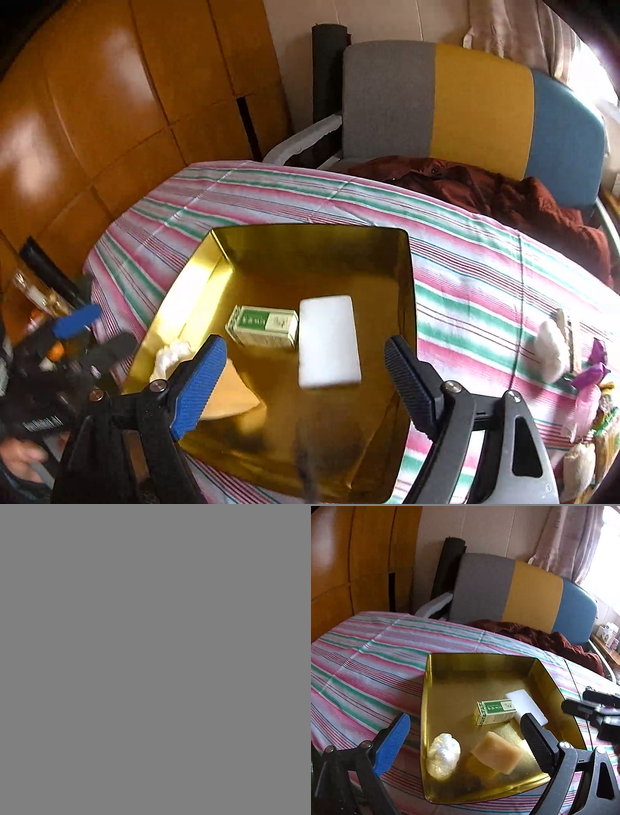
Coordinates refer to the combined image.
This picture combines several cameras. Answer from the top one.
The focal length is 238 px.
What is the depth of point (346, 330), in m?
0.23
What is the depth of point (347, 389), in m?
0.21
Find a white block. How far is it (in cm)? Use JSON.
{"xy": [329, 341], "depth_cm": 22.3}
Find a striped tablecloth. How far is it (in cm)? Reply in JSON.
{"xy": [465, 279], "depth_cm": 25.9}
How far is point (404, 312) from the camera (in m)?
0.24
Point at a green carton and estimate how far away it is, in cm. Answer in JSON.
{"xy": [268, 326], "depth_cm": 23.4}
